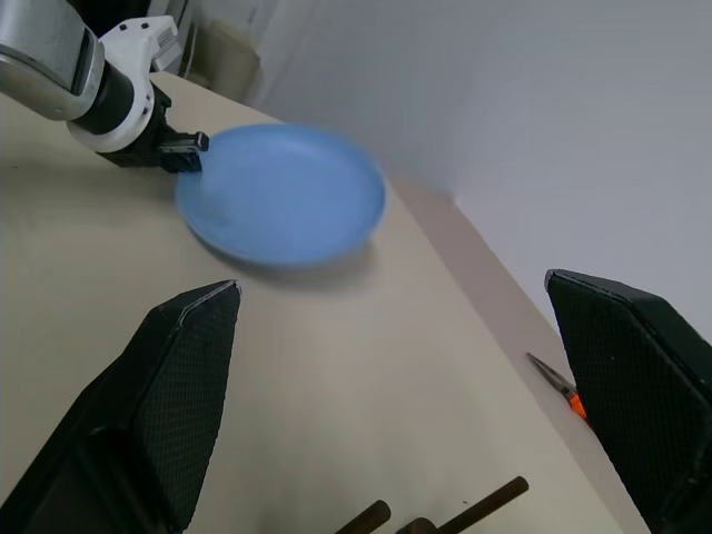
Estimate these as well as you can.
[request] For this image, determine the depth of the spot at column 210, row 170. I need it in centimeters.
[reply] 43 cm
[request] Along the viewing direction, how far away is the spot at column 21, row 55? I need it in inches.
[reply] 9 in
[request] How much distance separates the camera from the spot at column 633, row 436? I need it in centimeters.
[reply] 7 cm
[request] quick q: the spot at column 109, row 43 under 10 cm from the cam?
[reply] No
